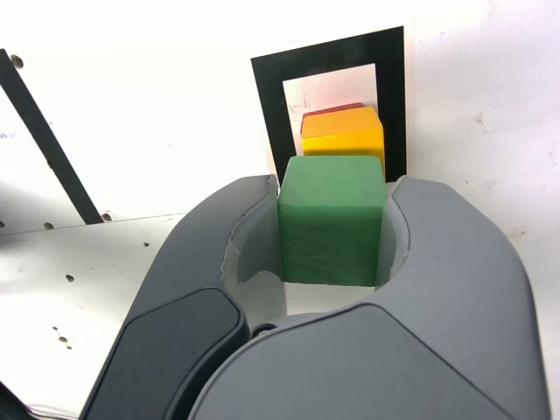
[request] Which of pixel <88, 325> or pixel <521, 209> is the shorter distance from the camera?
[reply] Pixel <521, 209>.
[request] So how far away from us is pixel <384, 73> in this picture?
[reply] Approx. 22.1cm.
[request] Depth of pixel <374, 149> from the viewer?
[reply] Approx. 16.8cm.
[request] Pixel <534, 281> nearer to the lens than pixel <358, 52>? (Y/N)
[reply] N.
